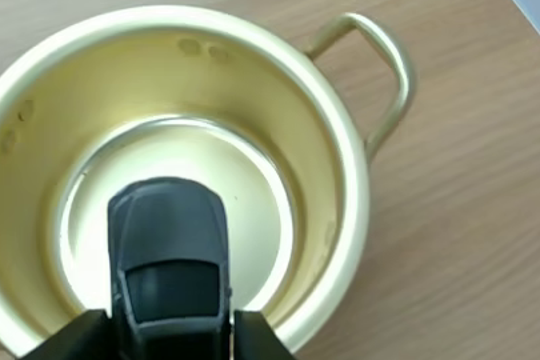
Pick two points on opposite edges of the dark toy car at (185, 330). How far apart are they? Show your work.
Actual span ≈ 2.4 cm
Edges: (116, 334), (229, 329)
Span in the image = sqrt((229 - 116)^2 + (334 - 329)^2) = 113 px
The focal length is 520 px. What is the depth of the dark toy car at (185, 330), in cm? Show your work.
Distance from the camera = focal length * actual span / span in the image = 520 * 2.4 / 113 = 11.0 cm
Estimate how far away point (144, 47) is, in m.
0.234
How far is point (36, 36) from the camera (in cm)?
31.1
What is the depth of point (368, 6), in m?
0.322
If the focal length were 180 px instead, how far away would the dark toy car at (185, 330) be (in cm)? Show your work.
Distance from the camera = focal length * actual span / span in the image = 180 * 2.4 / 113 = 3.8 cm
